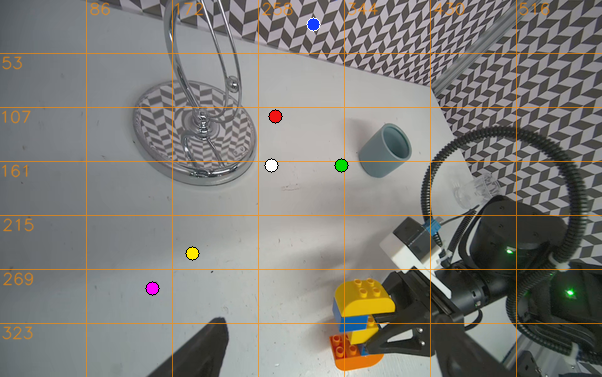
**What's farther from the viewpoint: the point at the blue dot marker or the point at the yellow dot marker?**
point at the blue dot marker

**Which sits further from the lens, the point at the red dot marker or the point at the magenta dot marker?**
point at the red dot marker

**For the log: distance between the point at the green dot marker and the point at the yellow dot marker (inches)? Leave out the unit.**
11.3

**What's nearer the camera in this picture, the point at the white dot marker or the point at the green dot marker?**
point at the white dot marker

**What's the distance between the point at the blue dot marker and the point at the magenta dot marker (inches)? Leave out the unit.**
20.1

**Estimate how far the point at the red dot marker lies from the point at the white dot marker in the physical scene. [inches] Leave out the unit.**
4.0

